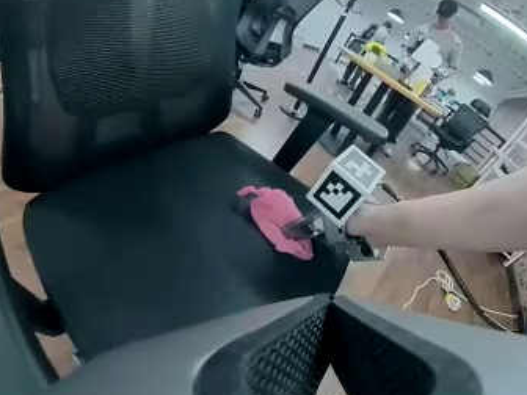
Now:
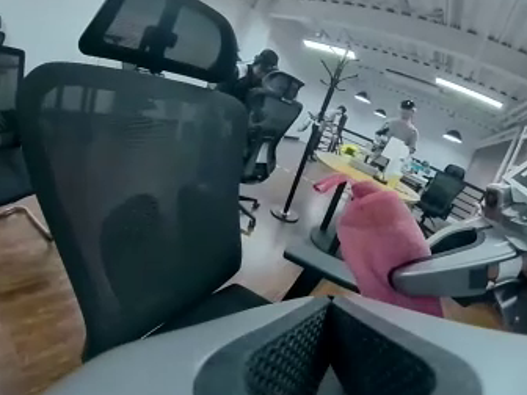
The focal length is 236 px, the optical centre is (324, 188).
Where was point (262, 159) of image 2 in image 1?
[277, 38]
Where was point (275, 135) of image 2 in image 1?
[294, 15]
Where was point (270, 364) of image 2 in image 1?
on the gripper
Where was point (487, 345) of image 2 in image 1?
on the gripper
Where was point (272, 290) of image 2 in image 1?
hidden
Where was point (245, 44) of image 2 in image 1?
out of view
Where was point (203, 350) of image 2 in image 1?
on the gripper
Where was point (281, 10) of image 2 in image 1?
out of view
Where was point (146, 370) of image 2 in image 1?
on the gripper
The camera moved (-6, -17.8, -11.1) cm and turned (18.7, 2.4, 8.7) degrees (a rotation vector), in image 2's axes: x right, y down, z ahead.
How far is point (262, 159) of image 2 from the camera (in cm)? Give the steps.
Match in image 1: (277, 38)
Lens distortion: too large to triangulate
Estimated depth ≈ 166.1 cm
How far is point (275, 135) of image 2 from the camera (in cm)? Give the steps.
Match in image 1: (294, 15)
Lens distortion: too large to triangulate
Estimated depth ≈ 167.6 cm
